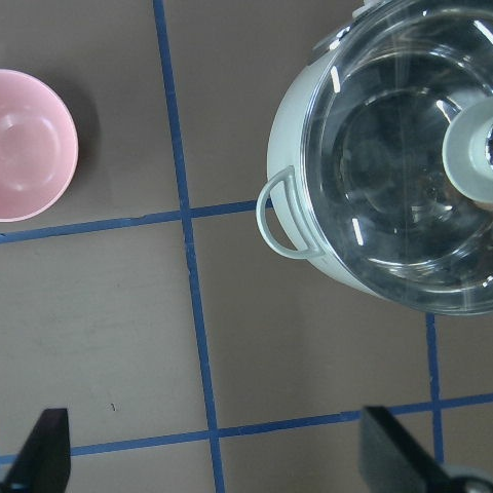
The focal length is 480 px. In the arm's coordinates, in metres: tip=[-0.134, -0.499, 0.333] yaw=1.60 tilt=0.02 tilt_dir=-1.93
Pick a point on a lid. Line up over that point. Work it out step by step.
Lid: pixel (405, 105)
Going straight down, the gripper lands at: (191, 271)
Error right in the image ≈ 0.195 m
Error up in the image ≈ 0.157 m
Image right, in the arm's axes = (cos(yaw), sin(yaw)) = (cos(1.60), sin(1.60)) = (-0.029, 1.000)
Image up, in the arm's axes = (-sin(yaw), cos(yaw)) = (-1.000, -0.029)
Move = error right × image right + error up × image up = 0.195 × (-0.029, 1.000) + 0.157 × (-1.000, -0.029) = (-0.163, 0.190) m
New position = tip + move = (-0.134, -0.499) + (-0.163, 0.190) = (-0.297, -0.309) m
Length of the move = √((-0.163)² + 0.190²) = 0.250 m
Lined up to begin with (within 0.02 m)? 0.250 ≥ 0.02, so no
